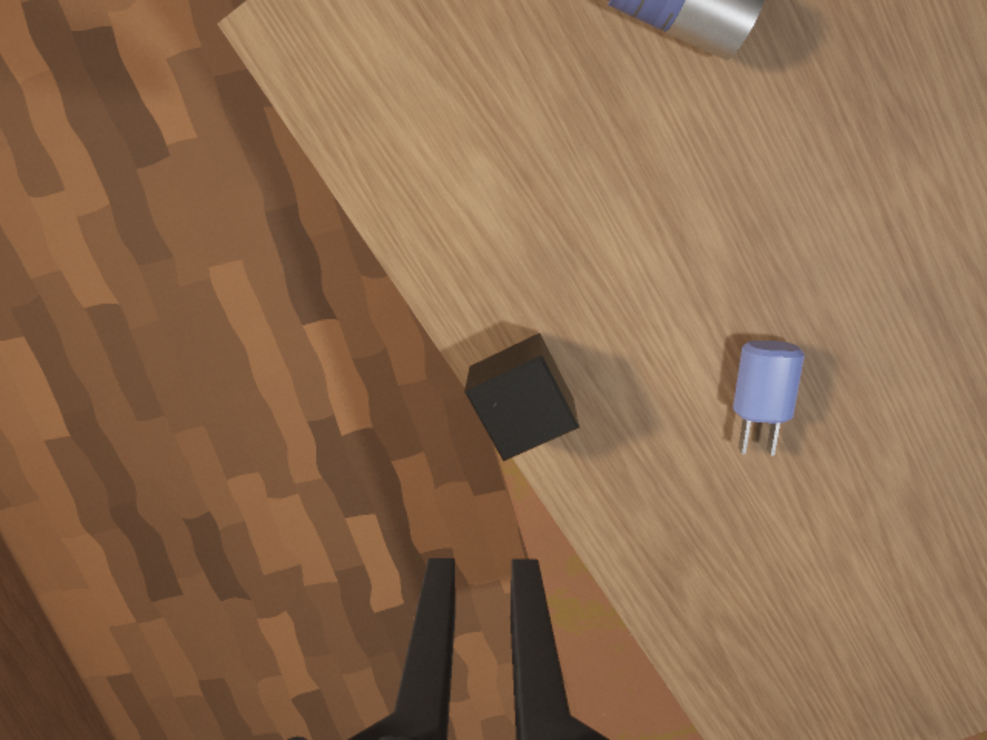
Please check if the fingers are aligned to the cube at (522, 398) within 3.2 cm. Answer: Yes
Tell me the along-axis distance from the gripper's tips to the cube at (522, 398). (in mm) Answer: ~144 mm
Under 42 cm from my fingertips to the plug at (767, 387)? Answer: Yes
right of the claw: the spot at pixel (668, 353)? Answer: Yes
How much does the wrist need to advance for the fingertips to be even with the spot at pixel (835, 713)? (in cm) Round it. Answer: ~18 cm
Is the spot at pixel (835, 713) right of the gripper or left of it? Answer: Right
